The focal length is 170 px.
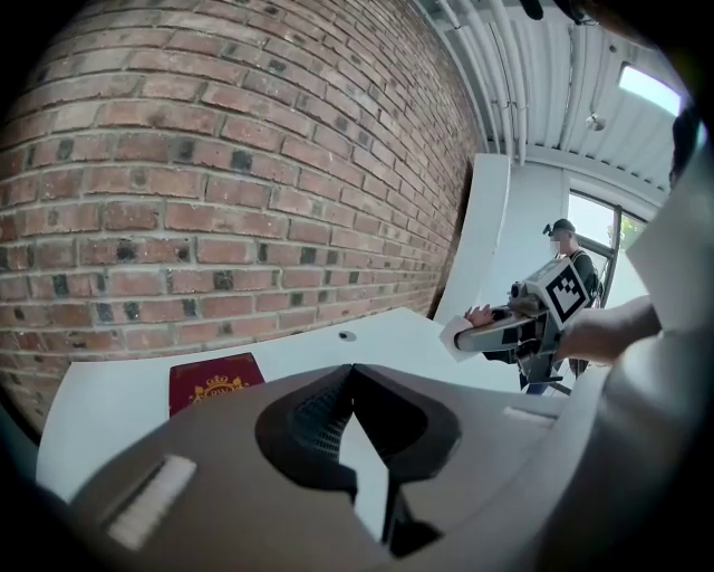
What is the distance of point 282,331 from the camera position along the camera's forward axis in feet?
1.414

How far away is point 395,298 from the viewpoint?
0.816 m

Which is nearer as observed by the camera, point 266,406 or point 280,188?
point 266,406

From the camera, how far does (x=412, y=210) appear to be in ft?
2.173

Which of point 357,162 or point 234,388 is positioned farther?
point 357,162

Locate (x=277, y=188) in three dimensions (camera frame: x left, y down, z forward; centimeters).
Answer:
(15.9, -19.9, 30.2)

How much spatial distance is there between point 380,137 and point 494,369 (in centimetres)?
87.5

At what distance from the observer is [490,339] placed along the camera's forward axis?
163 millimetres

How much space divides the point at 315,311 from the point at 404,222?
0.490 m

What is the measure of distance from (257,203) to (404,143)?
1.825 ft

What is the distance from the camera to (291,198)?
331 mm

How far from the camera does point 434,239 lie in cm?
92.8

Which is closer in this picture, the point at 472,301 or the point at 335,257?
the point at 335,257

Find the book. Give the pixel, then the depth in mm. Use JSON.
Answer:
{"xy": [213, 385], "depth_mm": 194}

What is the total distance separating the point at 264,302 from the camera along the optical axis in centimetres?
37.1

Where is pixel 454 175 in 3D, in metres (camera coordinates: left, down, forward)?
(-0.643, -0.700, 0.880)

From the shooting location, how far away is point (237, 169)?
23.7 cm

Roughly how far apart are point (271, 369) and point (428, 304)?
3.956 ft
